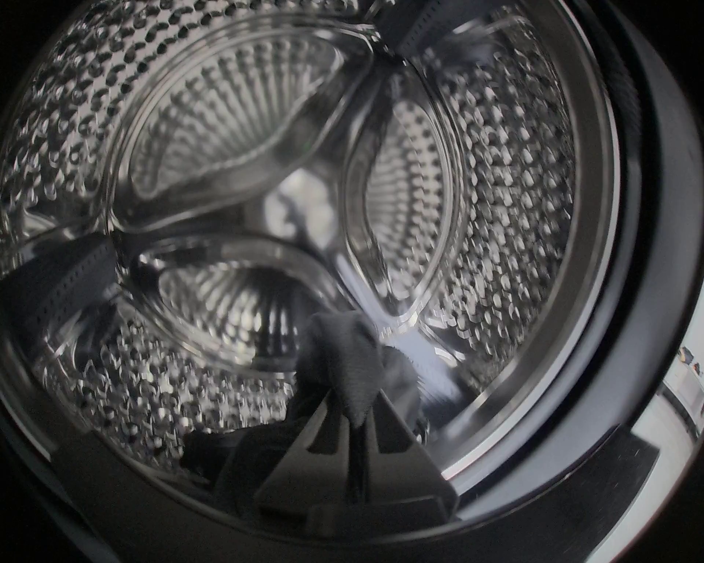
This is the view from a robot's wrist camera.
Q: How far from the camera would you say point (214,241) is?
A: 19.2 centimetres
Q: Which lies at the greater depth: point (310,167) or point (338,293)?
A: point (338,293)
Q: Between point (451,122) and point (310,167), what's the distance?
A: 20.1 centimetres
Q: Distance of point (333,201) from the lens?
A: 21.2 centimetres
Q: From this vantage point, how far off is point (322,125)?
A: 17.4 centimetres
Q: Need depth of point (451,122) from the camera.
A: 19.0 centimetres
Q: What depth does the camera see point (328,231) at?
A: 22.7 centimetres
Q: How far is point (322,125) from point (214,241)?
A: 18.2 centimetres
